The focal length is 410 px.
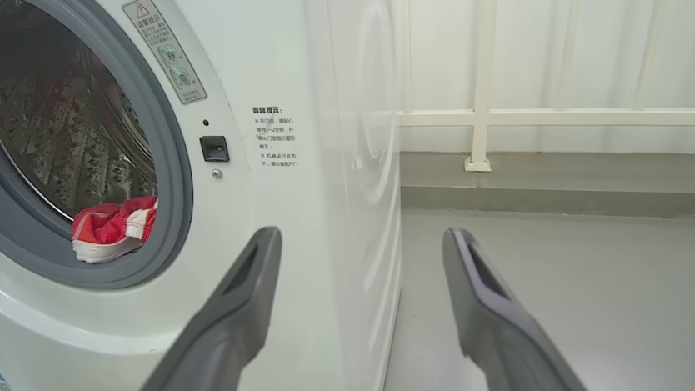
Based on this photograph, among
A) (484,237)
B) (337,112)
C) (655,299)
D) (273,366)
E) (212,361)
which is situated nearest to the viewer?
(212,361)

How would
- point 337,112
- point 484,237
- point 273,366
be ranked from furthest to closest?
point 484,237, point 273,366, point 337,112

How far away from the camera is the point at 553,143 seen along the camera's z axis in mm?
1144

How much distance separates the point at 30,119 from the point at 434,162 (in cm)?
93.3

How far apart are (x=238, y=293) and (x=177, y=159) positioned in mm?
296

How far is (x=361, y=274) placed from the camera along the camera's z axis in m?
0.433

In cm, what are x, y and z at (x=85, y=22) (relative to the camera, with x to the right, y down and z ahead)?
(-20.3, -13.4, 30.1)

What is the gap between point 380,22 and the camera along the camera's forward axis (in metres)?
0.466

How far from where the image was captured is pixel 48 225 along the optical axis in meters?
0.507

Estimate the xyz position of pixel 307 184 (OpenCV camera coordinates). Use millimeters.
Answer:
(-30, -8, 309)

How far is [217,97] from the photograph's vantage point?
12.24 inches

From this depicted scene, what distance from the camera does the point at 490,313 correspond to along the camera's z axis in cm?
7.4

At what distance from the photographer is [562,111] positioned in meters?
1.002

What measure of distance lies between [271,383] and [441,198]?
73.3cm

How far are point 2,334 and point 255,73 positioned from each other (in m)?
0.522

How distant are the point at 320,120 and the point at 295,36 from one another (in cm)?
6.0

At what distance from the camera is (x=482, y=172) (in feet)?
3.616

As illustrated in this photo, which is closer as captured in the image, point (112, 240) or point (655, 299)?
point (112, 240)

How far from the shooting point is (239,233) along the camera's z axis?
0.369 meters

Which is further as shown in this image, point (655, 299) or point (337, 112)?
point (655, 299)

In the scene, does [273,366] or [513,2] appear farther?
[513,2]

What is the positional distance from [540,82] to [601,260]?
47.9cm

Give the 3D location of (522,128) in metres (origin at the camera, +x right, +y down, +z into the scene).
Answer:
(0.498, -0.190, 1.145)
